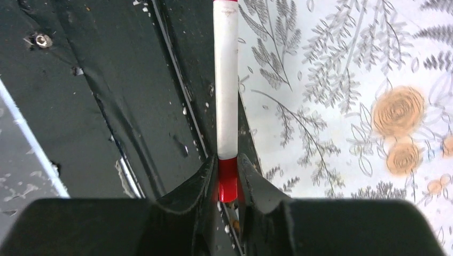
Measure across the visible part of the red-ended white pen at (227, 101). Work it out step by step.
Real size ≈ 1.2 cm
Edges: (216, 101), (237, 101)
Size in the image = 237 − 216 = 21 px
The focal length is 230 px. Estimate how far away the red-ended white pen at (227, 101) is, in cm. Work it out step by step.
Depth = focal length × real size / size in the image = 230 × 1.2 / 21 = 13.1 cm
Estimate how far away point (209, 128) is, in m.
0.186
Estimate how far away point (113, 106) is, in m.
0.173
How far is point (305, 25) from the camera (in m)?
0.159
